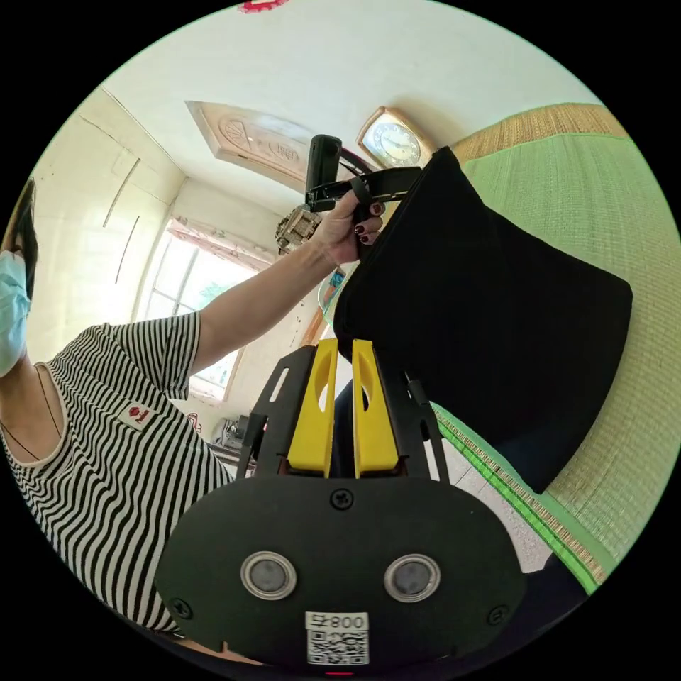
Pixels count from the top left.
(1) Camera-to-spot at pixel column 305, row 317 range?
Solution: Around 10.3 ft
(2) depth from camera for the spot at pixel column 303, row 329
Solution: Around 10.5 ft
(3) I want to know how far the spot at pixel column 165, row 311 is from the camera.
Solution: Around 8.6 ft
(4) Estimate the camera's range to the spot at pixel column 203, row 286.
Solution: Around 8.8 ft
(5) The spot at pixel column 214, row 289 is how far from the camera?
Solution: Around 9.0 ft
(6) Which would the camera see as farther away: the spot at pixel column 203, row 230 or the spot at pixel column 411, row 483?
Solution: The spot at pixel column 203, row 230
